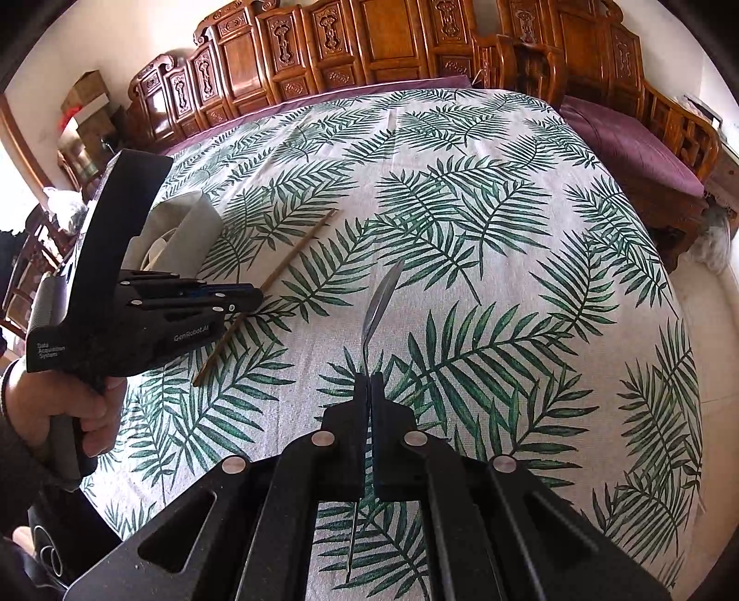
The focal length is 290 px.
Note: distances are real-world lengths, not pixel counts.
the spot at pixel 161,140 to the spot at pixel 574,211 straight line:
205 centimeters
the spot at pixel 464,320 distance from viewpoint:
18 centimeters
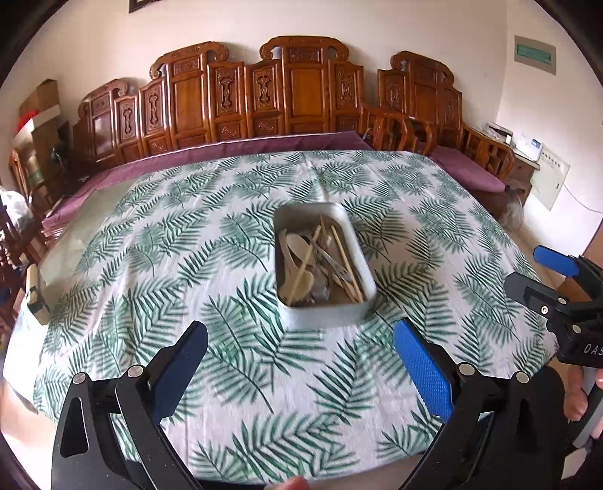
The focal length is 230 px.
the spot at pixel 323,445 to the spot at pixel 173,352 straight line:
21 centimeters
the spot at pixel 323,445 distance from viewpoint:
19 centimeters
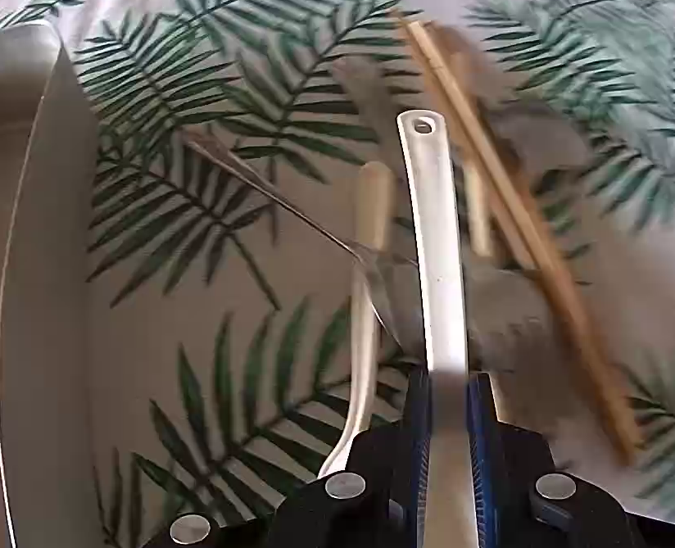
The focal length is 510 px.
the spot at pixel 138,359 to the spot at pixel 527,492 straight line:
13 centimeters
the spot at pixel 138,359 distance from viewpoint:
16 centimeters
